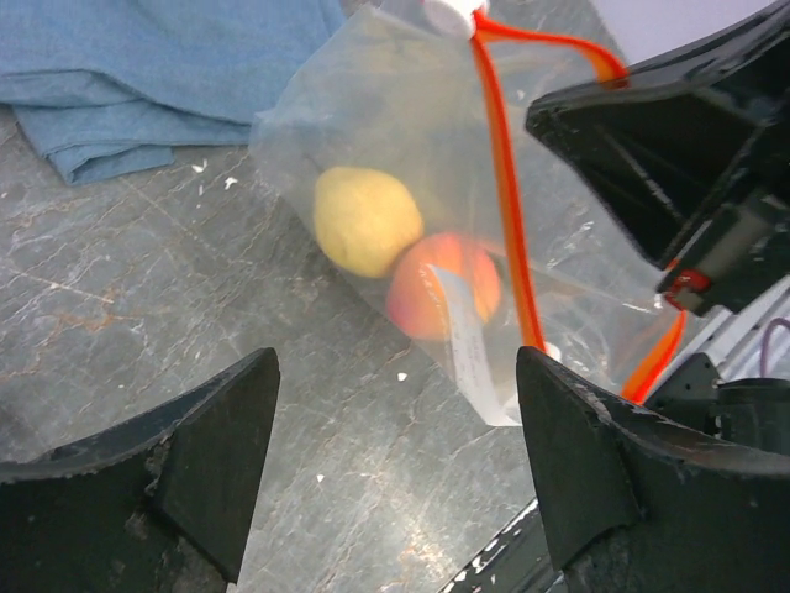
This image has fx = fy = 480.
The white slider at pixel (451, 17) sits 3.9 inches from the gripper's fingertips.
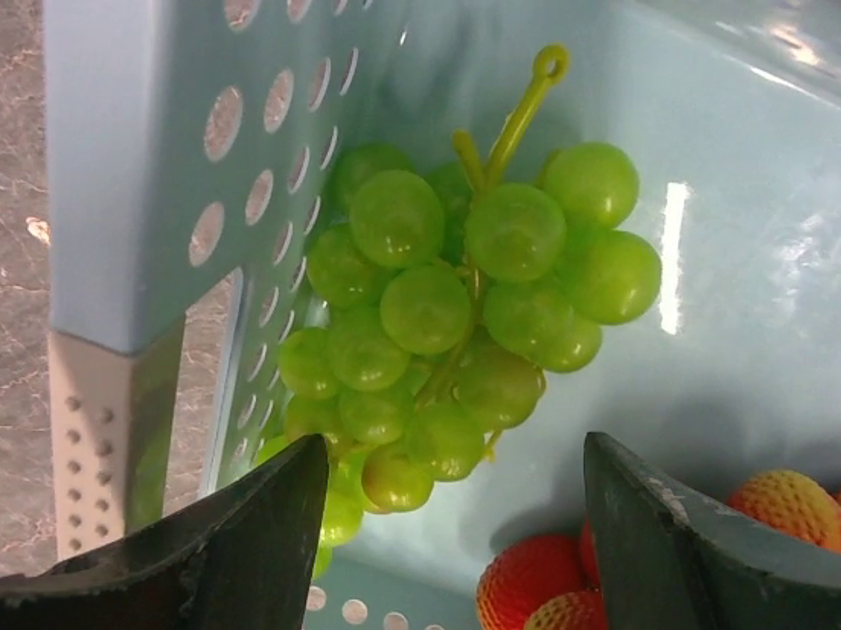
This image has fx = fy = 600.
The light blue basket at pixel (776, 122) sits 3.9 inches from the gripper's fingertips.
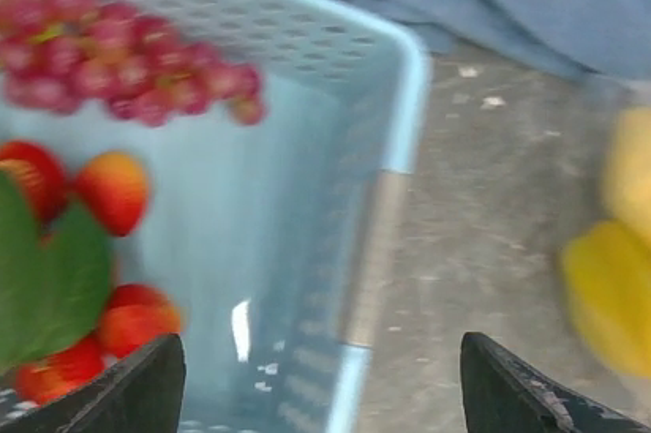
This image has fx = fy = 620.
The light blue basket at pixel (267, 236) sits 7.7 inches from the gripper's fingertips.
